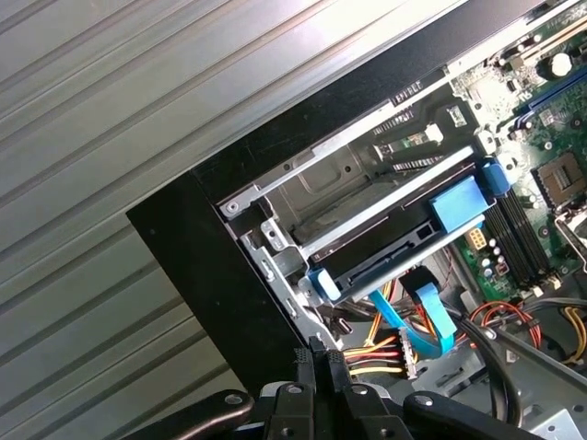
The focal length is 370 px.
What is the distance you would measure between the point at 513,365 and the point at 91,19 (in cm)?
46.0

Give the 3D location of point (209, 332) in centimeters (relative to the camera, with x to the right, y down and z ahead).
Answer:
(-3.9, 5.3, 16.9)

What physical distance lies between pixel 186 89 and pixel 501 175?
0.265 meters

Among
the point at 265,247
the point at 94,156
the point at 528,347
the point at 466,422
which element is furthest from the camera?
the point at 94,156

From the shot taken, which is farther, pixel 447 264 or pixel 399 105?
pixel 447 264

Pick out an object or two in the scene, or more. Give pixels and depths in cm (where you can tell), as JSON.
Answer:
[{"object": "light-blue ribbon cable", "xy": [437, 314]}, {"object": "disk", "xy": [391, 256], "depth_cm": 19.5}]

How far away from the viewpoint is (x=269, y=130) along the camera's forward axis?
163 millimetres

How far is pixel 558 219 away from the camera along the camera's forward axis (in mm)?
342

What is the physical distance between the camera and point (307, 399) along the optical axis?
0.103 m

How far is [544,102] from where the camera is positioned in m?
0.329

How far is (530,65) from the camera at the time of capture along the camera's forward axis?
13.10 inches

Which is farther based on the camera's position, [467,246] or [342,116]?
[467,246]

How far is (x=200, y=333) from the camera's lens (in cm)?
34.6

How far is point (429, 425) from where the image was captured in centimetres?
9.5

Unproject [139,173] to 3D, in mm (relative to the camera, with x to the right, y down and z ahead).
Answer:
(-139, -42, 330)

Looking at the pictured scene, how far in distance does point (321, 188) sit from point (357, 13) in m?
0.164

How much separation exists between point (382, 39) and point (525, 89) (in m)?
0.140

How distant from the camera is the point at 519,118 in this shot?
12.87 inches
